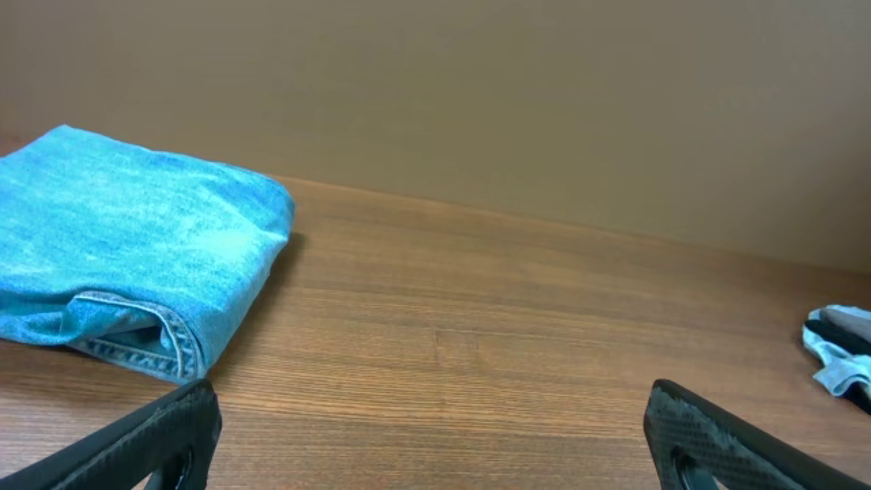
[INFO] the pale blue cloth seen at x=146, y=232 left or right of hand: left
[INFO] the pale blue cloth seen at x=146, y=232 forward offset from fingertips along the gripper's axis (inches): 9.2
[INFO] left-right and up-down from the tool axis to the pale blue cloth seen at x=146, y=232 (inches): left 8.7, down 2.6
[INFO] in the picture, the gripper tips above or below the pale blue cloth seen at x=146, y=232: below
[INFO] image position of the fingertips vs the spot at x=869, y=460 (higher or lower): higher
